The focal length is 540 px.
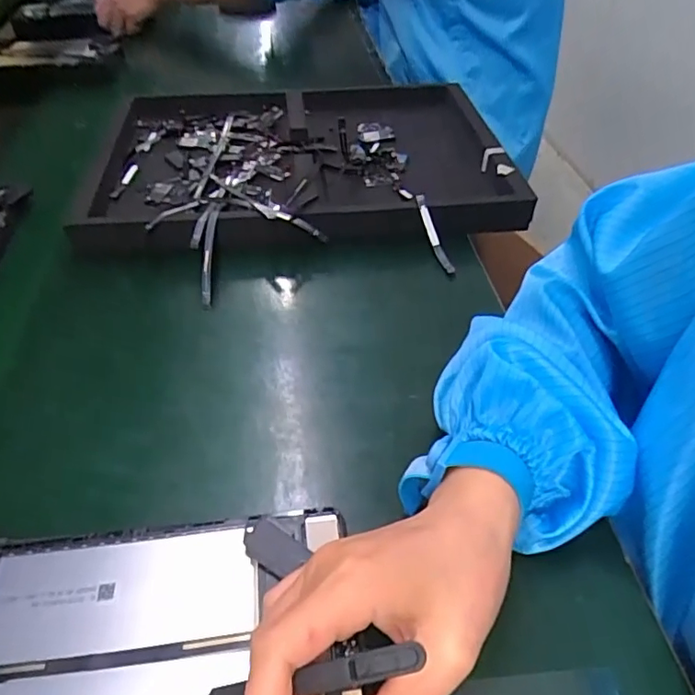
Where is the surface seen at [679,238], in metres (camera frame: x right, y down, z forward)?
(0.167, -0.055, 0.272)

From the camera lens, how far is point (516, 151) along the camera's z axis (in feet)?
3.157

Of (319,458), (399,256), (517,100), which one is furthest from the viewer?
(517,100)

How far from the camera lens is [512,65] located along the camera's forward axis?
873 millimetres

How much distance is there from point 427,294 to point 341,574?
12.03 inches

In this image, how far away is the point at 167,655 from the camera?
0.249m

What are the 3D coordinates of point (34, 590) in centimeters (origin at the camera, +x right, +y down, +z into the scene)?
(-15.5, 12.0, 26.8)

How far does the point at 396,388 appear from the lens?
394mm

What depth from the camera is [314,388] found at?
393 millimetres

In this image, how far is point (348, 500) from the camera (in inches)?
13.00

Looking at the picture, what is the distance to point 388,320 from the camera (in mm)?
453

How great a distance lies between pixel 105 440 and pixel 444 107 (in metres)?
0.537

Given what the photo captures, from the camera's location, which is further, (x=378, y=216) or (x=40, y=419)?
(x=378, y=216)

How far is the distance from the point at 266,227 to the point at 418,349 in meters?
0.179

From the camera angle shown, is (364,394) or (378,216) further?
(378,216)

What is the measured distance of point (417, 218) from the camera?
0.500m

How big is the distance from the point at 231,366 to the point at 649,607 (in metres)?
0.302

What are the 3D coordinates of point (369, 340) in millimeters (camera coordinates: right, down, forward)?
(17, -6, 433)

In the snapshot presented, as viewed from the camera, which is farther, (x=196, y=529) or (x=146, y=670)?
(x=196, y=529)

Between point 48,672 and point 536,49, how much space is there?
99.3cm

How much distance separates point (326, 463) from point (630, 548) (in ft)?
0.597

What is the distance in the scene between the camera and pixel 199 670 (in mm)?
245

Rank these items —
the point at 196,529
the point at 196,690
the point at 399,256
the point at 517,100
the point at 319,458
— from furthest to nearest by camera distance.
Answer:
the point at 517,100 > the point at 399,256 > the point at 319,458 > the point at 196,529 > the point at 196,690
